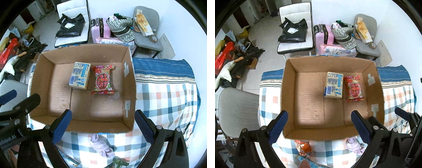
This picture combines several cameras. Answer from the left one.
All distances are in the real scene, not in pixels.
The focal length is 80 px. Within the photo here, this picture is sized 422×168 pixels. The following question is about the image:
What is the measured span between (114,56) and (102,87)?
0.412 ft

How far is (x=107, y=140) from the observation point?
0.257 m

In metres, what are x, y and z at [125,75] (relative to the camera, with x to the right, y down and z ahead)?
(0.079, -0.041, 0.267)

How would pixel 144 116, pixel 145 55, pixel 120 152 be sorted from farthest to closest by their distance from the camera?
pixel 145 55 → pixel 120 152 → pixel 144 116

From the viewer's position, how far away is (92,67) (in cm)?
29.2

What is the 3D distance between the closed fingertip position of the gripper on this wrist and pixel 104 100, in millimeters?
162

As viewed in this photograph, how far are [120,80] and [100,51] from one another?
0.440 ft

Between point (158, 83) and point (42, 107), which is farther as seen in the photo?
point (158, 83)

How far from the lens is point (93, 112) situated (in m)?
0.280

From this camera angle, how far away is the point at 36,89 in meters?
0.223

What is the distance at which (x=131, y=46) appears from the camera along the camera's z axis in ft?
2.818

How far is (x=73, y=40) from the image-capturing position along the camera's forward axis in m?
0.736

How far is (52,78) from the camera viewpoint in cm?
31.1

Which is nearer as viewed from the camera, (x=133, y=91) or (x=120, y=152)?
(x=133, y=91)

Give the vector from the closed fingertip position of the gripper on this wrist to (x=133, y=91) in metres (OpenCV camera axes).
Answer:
(0.080, -0.026, 0.076)

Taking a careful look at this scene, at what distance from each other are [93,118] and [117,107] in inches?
3.72

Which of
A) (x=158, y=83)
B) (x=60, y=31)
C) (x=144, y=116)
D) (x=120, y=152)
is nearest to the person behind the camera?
(x=144, y=116)

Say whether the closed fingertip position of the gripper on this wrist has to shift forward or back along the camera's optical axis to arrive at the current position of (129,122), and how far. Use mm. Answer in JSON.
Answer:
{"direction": "forward", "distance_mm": 74}

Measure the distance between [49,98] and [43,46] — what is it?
5.512 ft

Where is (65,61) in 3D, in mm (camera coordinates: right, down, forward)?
(-162, -114, 309)

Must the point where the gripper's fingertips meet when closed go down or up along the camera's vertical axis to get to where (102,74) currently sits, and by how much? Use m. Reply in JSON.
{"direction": "up", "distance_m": 0.081}

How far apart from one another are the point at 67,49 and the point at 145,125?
11.66 inches

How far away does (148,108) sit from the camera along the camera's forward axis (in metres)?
0.281

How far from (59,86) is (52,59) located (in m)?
0.123

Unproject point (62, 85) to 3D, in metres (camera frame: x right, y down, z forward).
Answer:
(-0.171, -0.010, 0.304)

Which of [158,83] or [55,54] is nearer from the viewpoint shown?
[55,54]

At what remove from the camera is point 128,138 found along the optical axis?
25.7 cm
